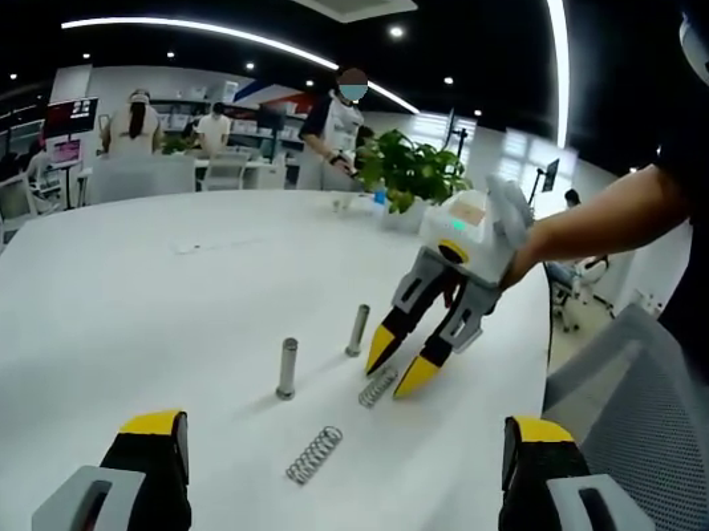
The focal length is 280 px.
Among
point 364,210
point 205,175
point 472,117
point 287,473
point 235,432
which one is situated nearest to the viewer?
point 287,473

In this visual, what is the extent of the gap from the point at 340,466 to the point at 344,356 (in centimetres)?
13.1

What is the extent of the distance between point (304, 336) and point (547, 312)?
0.551 meters

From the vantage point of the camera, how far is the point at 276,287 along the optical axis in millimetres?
393

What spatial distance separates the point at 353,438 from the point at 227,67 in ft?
19.137

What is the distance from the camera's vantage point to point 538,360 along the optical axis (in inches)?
13.28

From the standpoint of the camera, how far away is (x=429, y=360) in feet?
0.744

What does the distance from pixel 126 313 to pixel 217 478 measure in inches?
9.18

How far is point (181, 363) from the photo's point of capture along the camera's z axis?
215 millimetres

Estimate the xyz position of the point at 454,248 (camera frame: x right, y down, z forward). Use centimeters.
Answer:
(7.2, -1.3, 19.3)

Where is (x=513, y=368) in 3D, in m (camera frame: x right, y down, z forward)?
(0.212, 0.132, 0.313)

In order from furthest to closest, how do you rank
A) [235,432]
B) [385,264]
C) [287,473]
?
[385,264]
[235,432]
[287,473]

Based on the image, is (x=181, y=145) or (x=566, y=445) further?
(x=181, y=145)

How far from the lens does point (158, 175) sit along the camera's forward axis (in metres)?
0.877

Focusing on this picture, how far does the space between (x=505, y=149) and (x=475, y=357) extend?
16.880ft

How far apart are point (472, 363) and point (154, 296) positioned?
41.4 centimetres

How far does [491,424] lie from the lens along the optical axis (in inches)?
8.59

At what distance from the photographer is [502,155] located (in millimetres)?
4272

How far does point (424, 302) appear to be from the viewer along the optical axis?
25.3cm

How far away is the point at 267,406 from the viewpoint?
7.86 inches

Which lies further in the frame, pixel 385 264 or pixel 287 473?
pixel 385 264

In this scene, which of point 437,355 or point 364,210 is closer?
point 437,355

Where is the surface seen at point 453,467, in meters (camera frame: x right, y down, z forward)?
(0.079, 0.158, 0.170)
